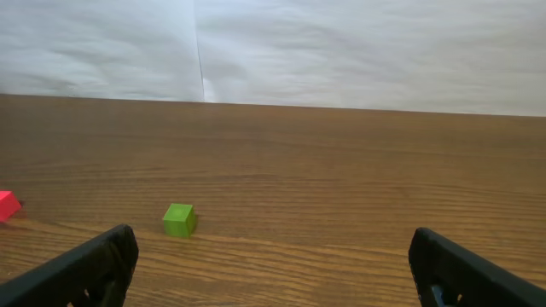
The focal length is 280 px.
Query: To carry something from the small green cube at (179, 218) over to the pink cube at (10, 205), which direction in the camera image does the arm travel, right or left?
A: left
B: right
Result: A: left
Query: If you push the pink cube at (10, 205) sideways from its left side, as seen from the camera, does it move toward the gripper or away from the gripper?
A: away from the gripper
B: toward the gripper
Result: B: toward the gripper
